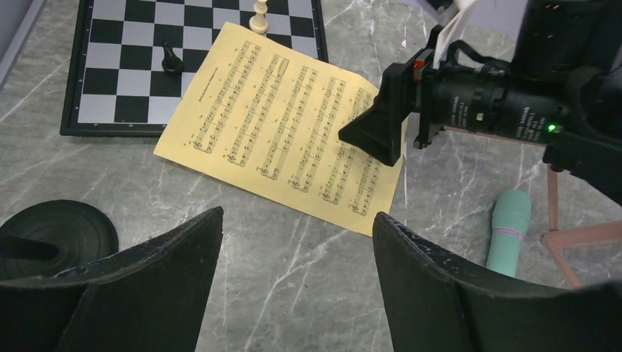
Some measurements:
(1) Is the black stand @ (59, 235) close enough for the gripper's fingertips, given they can travel 50 centimetres at most? (yes/no)
Solution: Yes
(2) The yellow sheet music @ (268, 104) is where the board @ (124, 97) has to end up. Which way does it move, left or right?
Solution: right
(3) In the camera image, is the board @ (124, 97) up or down from the black stand @ (59, 235)?
Solution: up
(4) For moving the yellow sheet music @ (268, 104) to the black stand @ (59, 235), state the direction in the image: up or down.
Solution: down
